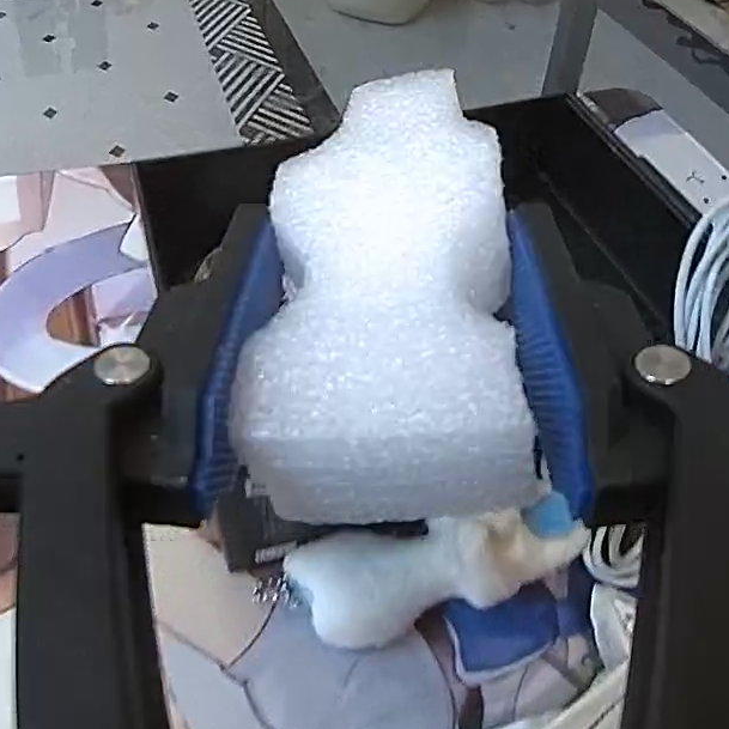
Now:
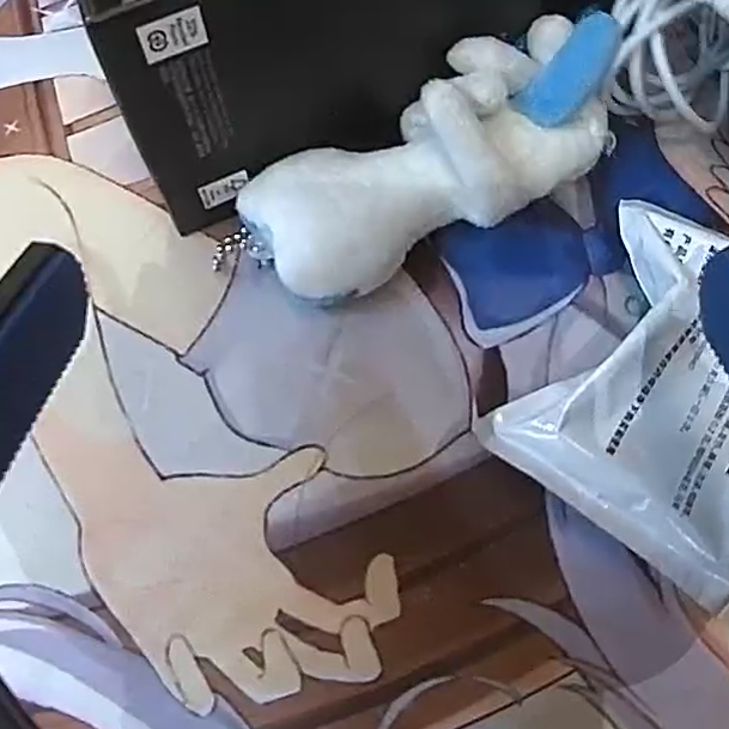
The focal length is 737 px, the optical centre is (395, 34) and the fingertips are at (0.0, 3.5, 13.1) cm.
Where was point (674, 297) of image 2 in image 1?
[623, 670]
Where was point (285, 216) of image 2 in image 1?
[326, 590]
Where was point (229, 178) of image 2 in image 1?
[282, 546]
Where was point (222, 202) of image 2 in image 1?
[270, 559]
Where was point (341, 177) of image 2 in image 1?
[374, 564]
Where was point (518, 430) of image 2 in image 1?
out of view
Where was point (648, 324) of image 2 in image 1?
[600, 689]
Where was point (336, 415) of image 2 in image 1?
[349, 724]
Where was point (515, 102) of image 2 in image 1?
[524, 517]
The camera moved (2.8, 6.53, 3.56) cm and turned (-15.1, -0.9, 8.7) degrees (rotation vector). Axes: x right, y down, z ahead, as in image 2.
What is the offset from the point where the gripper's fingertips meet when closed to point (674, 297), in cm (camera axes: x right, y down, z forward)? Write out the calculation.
In image 1: (623, 670)
Lens distortion: too large to triangulate
Estimated depth ≈ 13.9 cm
Right of the camera ≈ 5.8 cm
Down from the camera ≈ 5.5 cm
From the fingertips = (right, down, depth) - fingertips = (5.8, 5.5, 13.9) - (0.0, 3.5, 13.1) = (5.8, 2.0, 0.8) cm
Is that point where the fingertips would close? no
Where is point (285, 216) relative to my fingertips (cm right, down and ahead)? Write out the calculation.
In image 1: (326, 590)
Lens distortion: significant, but it mostly cancels in the depth
Corrected for the turn = (326, 590) rotated by (15.1, 0.9, -8.7) degrees = (406, 334)
Parallax in x = 406 - 285 = 121 px
Pixels from centre = 406 - 395 = 11 px
Depth = (focal length * move right - pixels from centre * move ahead) / parallax = (737 * 2.8 - 11 * 3.56) / 121 = (2063.6 - 39.16) / 121 = 2024.44 / 121 = 16.7 cm
Right of the camera = (x - centre x) * depth / focal length = (285 - 395) * 16.7 / 737 = -2.5 cm
Down from the camera = (y - centre y) * depth / focal length = (216 - 34) * 16.7 / 737 = 4.1 cm
From the fingertips = (right, down, depth) - fingertips = (-2.5, 4.1, 16.7) - (0.0, 3.5, 13.1) = (-2.5, 0.6, 3.6) cm
Is that point where the fingertips would close? no
